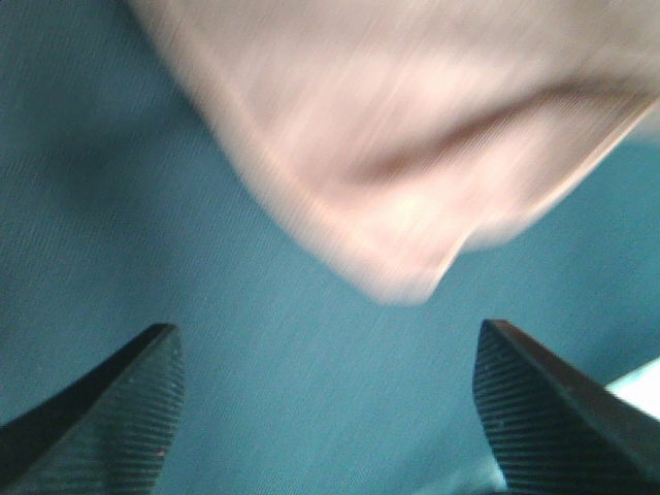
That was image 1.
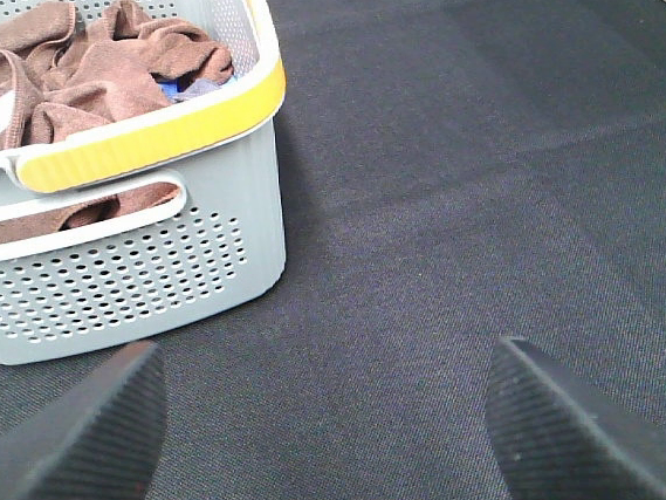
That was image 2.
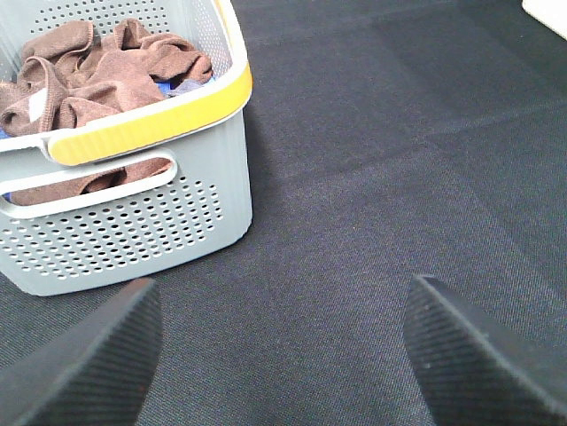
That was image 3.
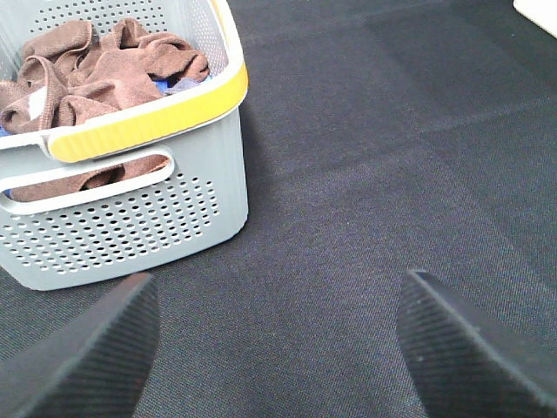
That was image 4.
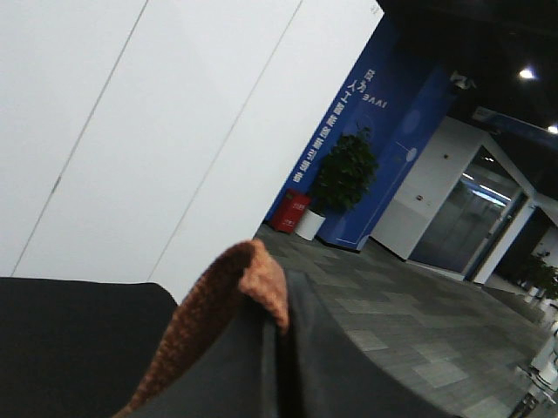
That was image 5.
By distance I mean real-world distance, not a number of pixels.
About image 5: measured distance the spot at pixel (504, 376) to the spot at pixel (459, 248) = 342.0 cm.
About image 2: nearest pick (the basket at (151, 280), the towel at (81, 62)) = The basket.
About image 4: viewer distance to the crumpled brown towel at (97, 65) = 52.8 cm.
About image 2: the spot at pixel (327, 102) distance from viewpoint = 58.1 cm.
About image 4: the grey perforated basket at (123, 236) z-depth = 36.0 cm.
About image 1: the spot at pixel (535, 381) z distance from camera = 9.2 cm.
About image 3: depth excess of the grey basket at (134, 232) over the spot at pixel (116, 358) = 26.4 cm.
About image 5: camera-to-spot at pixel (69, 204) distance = 107.8 cm.
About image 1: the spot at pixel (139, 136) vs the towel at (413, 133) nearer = The spot at pixel (139, 136).
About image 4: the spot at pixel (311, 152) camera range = 51.1 cm.
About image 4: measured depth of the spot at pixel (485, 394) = 7.7 cm.
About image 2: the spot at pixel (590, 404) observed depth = 9.2 cm.
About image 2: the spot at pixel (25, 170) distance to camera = 26.5 cm.
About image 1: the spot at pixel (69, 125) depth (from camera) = 22.2 cm.
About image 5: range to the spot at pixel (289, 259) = 434.4 cm.
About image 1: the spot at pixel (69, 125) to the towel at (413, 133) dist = 16.5 cm.
